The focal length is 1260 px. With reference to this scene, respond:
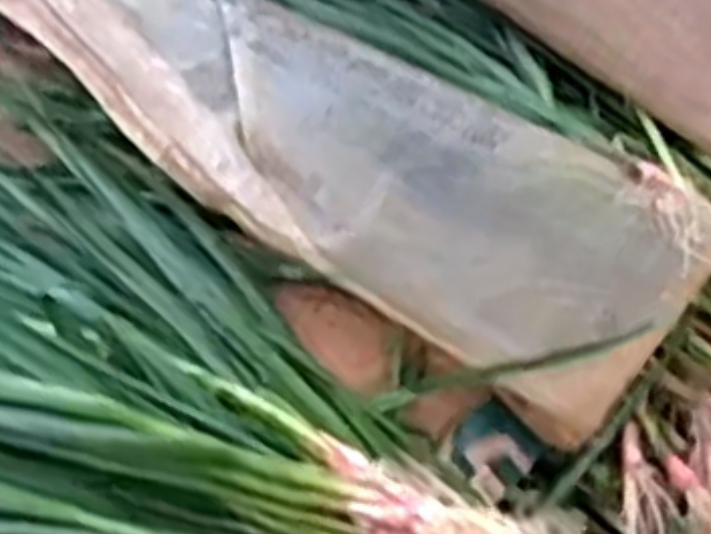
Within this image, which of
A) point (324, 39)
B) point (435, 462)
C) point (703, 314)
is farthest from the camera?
point (324, 39)

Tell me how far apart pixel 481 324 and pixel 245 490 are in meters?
0.176

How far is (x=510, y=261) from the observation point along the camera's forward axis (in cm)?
70.6

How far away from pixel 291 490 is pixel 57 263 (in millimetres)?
215

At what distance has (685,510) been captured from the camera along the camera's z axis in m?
0.680

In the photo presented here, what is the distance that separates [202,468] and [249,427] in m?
0.042

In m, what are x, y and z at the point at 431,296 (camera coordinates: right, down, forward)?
(0.041, 0.016, 0.689)

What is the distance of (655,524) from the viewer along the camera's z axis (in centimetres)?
67.8

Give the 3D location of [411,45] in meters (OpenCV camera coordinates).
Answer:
(0.040, -0.159, 0.910)

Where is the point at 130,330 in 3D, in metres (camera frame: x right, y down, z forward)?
(-0.116, 0.033, 0.651)

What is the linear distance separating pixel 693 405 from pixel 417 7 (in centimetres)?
39.8

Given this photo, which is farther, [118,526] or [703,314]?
[703,314]

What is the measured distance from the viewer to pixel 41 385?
1.942 ft

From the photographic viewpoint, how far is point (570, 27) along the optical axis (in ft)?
2.862

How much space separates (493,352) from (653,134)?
0.269 m

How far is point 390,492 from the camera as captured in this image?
57.8cm

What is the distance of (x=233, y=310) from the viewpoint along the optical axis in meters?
0.695

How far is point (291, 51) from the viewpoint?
2.622 ft

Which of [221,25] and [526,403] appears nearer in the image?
[526,403]

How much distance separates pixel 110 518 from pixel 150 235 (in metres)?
0.204

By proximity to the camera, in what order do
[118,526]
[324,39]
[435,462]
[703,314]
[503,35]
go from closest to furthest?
[118,526], [435,462], [703,314], [324,39], [503,35]

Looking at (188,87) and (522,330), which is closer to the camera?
(522,330)

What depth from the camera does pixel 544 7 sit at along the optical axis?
878mm
